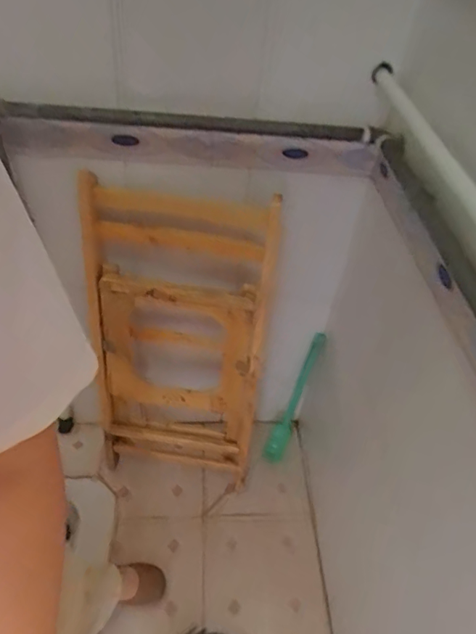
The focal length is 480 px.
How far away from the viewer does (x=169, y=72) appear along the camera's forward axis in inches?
38.22

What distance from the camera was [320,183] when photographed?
1.007 m

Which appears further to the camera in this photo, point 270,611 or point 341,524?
point 341,524

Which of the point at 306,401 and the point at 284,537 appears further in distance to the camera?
the point at 306,401

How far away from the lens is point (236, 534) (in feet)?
4.305

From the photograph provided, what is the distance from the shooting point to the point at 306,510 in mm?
1355

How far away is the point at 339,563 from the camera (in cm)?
125.9

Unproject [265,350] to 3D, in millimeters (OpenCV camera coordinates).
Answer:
(80, 97, 1388)

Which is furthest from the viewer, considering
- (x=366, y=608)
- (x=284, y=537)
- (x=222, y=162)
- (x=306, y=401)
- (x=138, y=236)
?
(x=306, y=401)

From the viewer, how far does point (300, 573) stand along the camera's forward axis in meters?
1.255

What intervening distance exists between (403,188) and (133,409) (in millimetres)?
858

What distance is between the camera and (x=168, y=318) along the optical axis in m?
1.100

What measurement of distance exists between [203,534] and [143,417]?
35.8cm

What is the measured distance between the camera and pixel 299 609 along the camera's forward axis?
118.1 centimetres

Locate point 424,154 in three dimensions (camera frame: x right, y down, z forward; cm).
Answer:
(27.0, -23.6, 70.0)

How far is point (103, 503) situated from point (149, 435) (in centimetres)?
24.2

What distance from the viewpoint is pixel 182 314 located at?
1.071 m

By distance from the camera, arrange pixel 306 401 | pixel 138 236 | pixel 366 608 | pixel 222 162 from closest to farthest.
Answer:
pixel 222 162
pixel 138 236
pixel 366 608
pixel 306 401

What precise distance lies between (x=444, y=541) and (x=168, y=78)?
1249 millimetres

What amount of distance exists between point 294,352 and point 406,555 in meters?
0.586

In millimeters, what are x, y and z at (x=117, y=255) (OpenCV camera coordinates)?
(-257, -131, 1033)

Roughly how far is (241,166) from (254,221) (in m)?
0.111

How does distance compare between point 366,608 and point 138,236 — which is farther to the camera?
point 366,608
